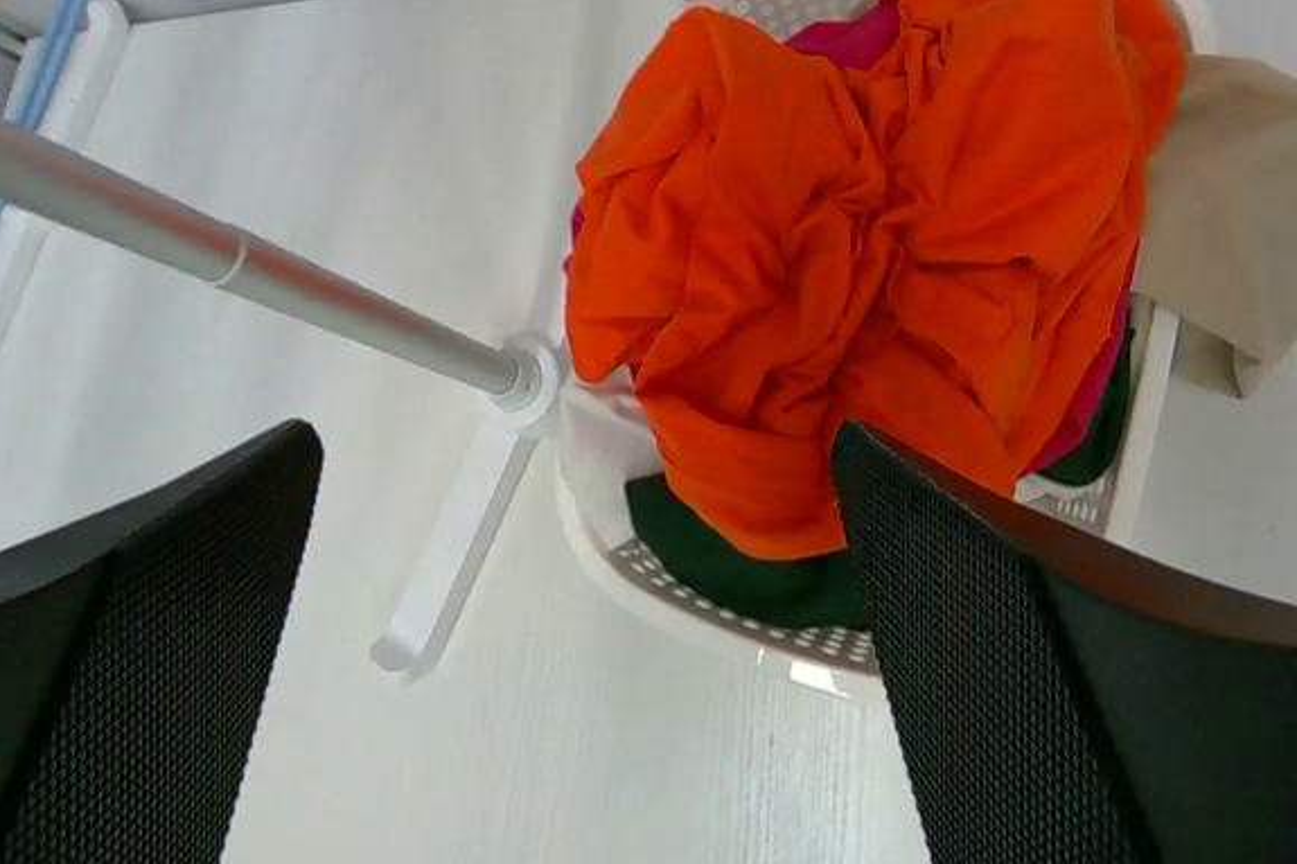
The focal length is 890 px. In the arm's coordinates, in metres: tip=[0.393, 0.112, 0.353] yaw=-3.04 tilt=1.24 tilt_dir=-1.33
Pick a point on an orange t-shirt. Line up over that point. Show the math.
Orange t-shirt: at (869, 233)
Spot straight below the gripper: (800, 535)
Offset right in the picture ≈ 0.040 m
Offset up in the picture ≈ 0.105 m
Picture right, in the arm's axes = (cos(yaw), sin(yaw)) = (cos(-3.04), sin(-3.04)) = (-0.995, -0.101)
Picture up, in the arm's axes = (-sin(yaw), cos(yaw)) = (0.101, -0.995)
Move = offset right · picture right + offset up · picture up = 0.040 · (-0.995, -0.101) + 0.105 · (0.101, -0.995) = (-0.029, -0.109) m
New position = tip + move = (0.393, 0.112) + (-0.029, -0.109) = (0.364, 0.003) m
Length of the move = √((-0.029)² + (-0.109)²) = 0.113 m
Already lined up (within 0.02 m)? 0.113 ≥ 0.02, so no
